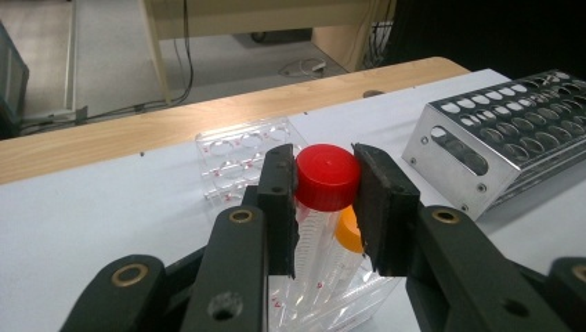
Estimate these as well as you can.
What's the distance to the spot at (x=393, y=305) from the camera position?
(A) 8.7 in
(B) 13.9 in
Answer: A
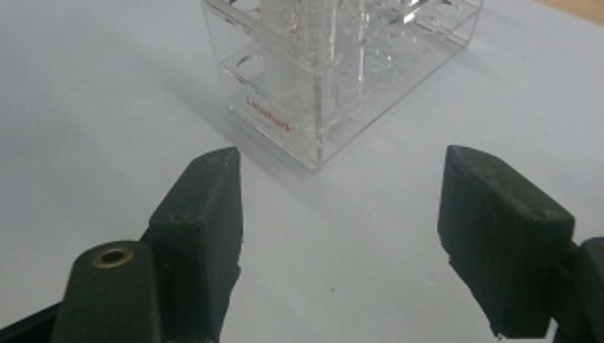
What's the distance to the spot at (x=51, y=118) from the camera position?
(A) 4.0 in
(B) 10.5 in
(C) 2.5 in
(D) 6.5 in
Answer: B
